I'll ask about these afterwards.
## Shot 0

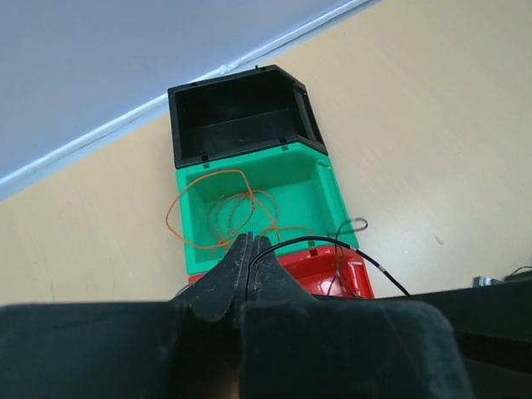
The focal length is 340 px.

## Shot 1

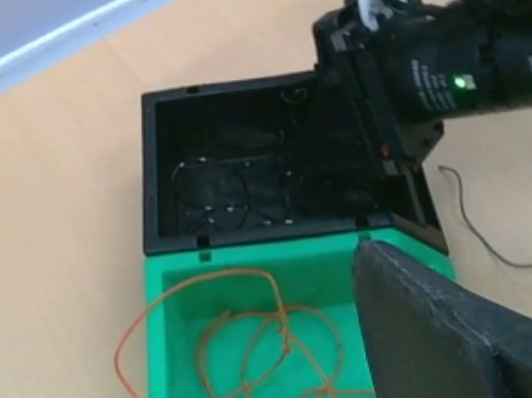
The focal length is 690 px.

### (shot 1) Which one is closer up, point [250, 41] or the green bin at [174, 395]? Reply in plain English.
The closer one is the green bin at [174, 395].

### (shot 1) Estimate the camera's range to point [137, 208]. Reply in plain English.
Roughly 48.2 cm.

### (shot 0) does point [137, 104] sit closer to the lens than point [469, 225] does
No

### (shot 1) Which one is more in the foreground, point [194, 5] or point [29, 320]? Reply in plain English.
It looks like point [29, 320] is nearer.

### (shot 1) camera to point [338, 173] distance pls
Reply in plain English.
Close to 44.1 cm.

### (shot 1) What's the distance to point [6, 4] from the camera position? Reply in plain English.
About 53.1 cm from the camera.

